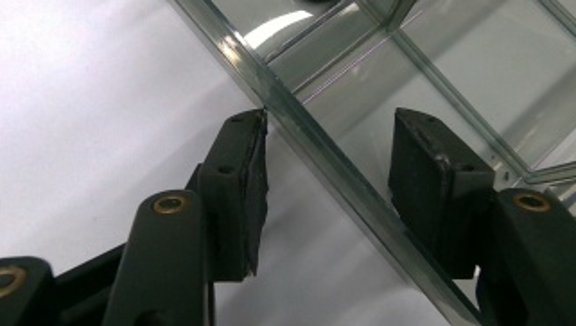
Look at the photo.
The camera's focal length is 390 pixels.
What is the depth value of the spot at (45, 160)?
About 10.9 cm.

The spot at (492, 154): more than 20 cm from the lens or not?
No.

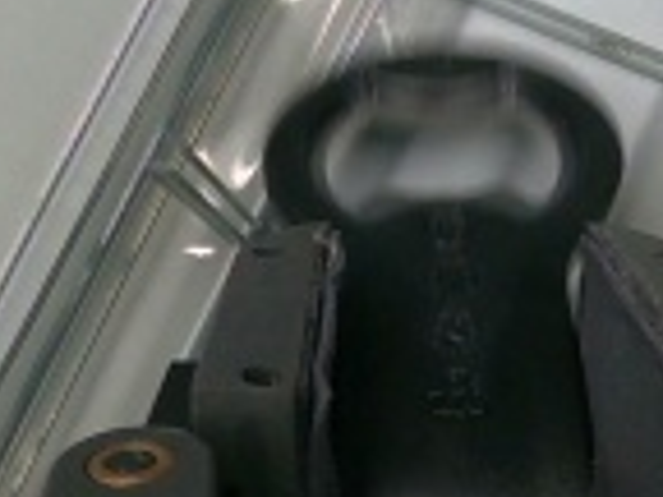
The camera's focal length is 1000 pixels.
What is the depth value of the spot at (439, 480)?
About 8.5 cm.

The spot at (504, 25): more than 6.8 cm from the lens or not?
Yes.

